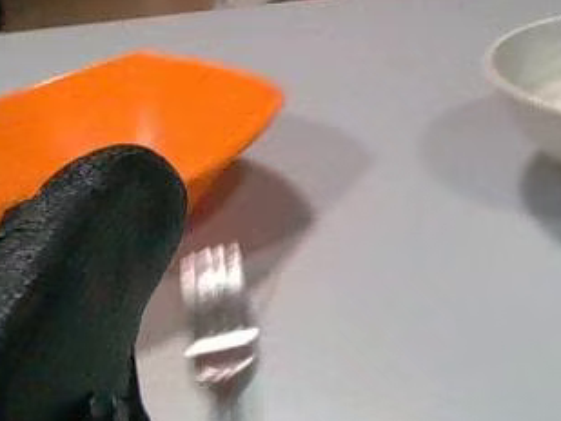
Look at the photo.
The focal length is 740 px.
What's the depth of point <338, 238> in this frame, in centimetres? 36.0 centimetres
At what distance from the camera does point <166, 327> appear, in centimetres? 32.0 centimetres
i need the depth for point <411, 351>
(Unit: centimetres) 28.7 centimetres
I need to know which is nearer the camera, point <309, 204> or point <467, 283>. point <467, 283>
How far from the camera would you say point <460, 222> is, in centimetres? 35.5 centimetres
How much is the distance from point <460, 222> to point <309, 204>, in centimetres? 8.1 centimetres
